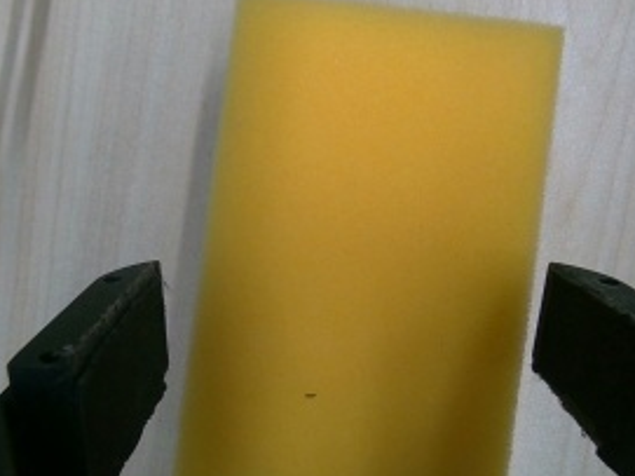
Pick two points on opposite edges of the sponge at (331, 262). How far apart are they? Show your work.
Physical span ~ 6.9 cm
Opposite edges: (206, 247), (529, 288)
Span in the image = sqrt((529 - 206)**2 + (288 - 247)**2) = 326 px
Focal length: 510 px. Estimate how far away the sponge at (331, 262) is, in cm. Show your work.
Distance from the camera = focal length * physical span / span in the image = 510 * 6.9 / 326 = 10.8 cm
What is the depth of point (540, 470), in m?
0.140
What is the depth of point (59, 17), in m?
0.144
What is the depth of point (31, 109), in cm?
14.4
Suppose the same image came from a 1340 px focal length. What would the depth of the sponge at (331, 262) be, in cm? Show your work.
Distance from the camera = focal length * physical span / span in the image = 1340 * 6.9 / 326 = 28.4 cm
